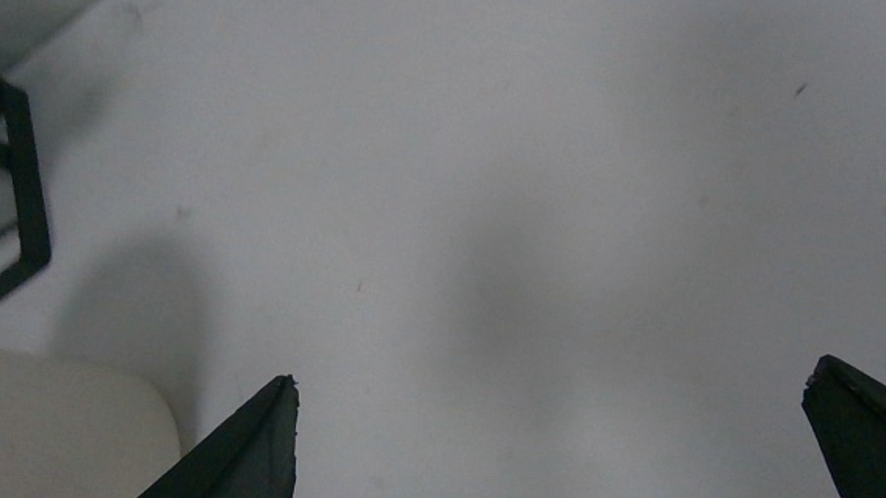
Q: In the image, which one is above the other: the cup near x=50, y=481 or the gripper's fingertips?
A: the gripper's fingertips
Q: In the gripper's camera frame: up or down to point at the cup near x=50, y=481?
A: down
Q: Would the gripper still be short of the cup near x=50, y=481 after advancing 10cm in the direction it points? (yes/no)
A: no
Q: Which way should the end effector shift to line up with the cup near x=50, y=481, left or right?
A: left
